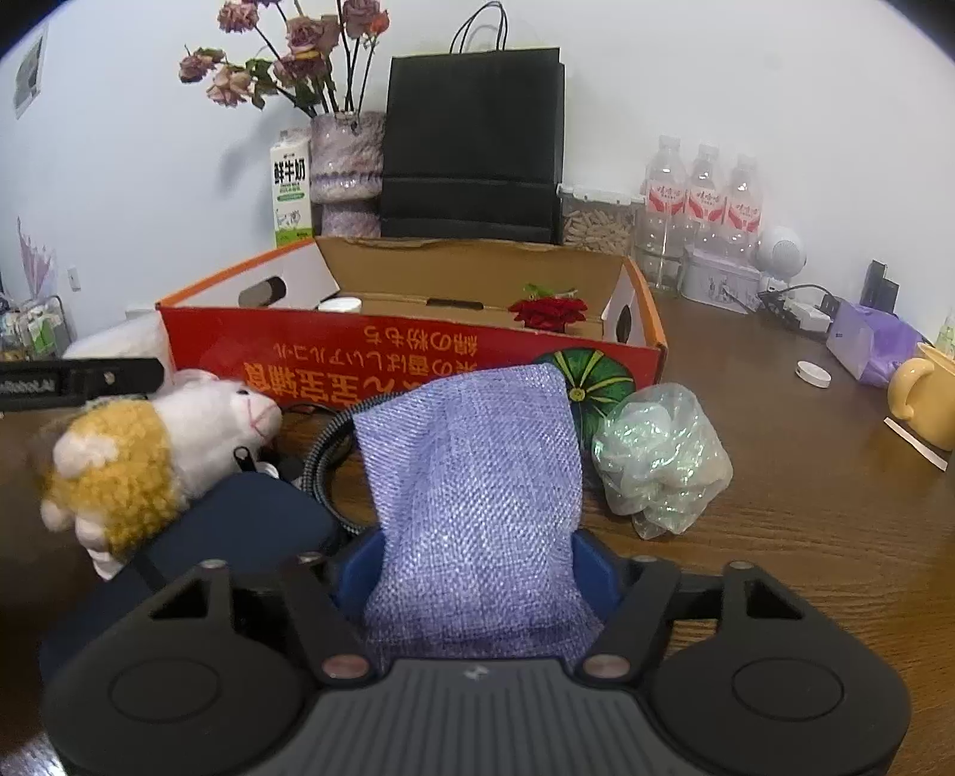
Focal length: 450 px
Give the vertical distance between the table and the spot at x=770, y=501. 0 mm
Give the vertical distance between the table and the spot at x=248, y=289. 48 mm
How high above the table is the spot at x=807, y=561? 0 mm
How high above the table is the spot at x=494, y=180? 118 mm
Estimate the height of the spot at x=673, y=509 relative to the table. 23 mm
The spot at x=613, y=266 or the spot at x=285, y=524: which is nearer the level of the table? the spot at x=285, y=524
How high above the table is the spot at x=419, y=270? 33 mm
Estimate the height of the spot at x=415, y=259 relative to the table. 44 mm
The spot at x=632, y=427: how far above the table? 47 mm
